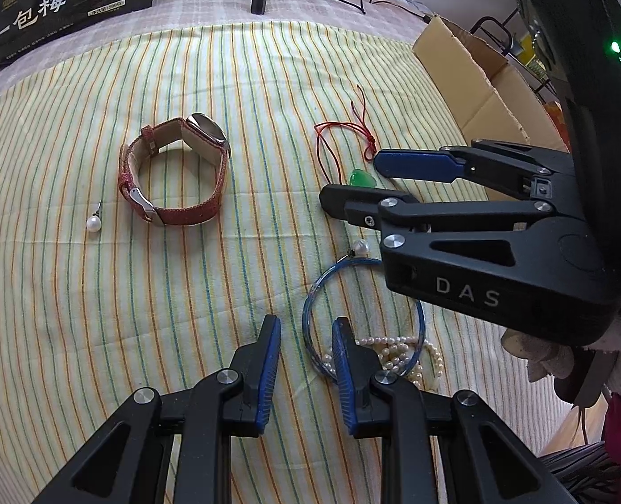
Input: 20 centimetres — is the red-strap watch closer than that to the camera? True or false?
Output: true
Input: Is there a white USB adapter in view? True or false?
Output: false
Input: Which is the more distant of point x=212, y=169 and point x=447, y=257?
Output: point x=212, y=169
